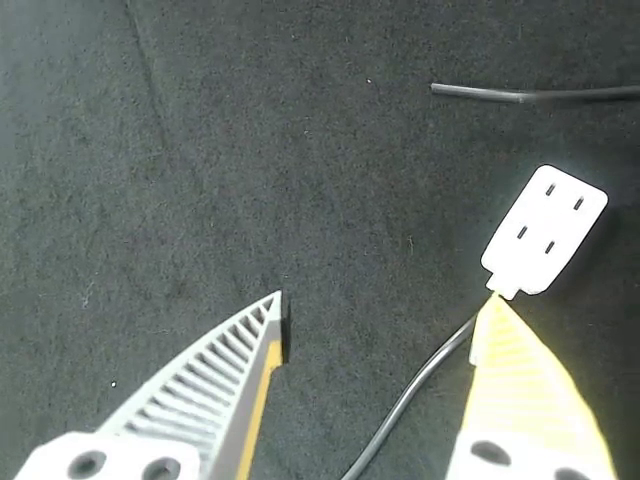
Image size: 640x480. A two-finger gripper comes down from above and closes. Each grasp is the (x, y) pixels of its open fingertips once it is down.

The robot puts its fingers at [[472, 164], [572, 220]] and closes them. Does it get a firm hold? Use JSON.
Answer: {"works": false, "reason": "finger_hits_object"}

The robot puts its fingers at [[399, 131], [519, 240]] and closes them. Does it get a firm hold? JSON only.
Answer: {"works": false, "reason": "finger_hits_object"}

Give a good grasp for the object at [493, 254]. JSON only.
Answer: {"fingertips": [[479, 213], [589, 273]]}

